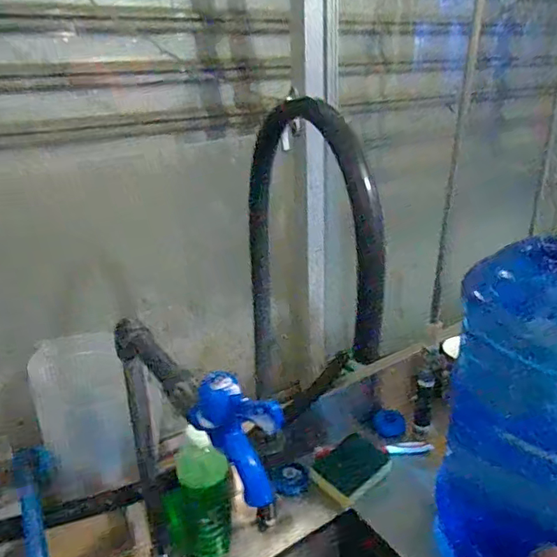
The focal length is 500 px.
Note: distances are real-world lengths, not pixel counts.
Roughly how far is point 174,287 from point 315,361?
0.26 m

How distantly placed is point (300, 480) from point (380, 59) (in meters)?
0.81

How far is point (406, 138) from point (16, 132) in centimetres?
76.3

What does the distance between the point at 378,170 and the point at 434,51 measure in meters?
0.27

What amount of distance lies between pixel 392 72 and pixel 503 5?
31.0 cm

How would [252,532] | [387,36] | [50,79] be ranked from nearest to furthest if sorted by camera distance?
[252,532]
[50,79]
[387,36]

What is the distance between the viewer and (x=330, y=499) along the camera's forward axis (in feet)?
2.41

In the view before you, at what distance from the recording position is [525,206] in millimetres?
1213

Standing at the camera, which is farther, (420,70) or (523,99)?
(523,99)

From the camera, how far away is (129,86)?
0.81 meters

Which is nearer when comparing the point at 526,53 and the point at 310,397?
the point at 310,397

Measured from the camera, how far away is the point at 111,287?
738 mm

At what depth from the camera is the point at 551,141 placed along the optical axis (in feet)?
3.73

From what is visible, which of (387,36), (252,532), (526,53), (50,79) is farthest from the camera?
(526,53)

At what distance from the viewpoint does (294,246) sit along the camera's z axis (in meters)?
0.81

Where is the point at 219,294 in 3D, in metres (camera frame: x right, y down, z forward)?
(-0.092, 0.024, 0.786)

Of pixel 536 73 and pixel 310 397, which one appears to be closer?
pixel 310 397

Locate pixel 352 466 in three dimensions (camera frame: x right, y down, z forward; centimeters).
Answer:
(11.3, 28.5, 76.6)

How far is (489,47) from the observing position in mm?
1159

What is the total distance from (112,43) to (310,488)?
739 mm

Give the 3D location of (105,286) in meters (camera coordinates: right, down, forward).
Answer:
(-0.253, 0.012, 0.737)

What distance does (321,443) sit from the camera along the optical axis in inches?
30.38

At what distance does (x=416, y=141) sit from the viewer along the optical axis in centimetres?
110.4
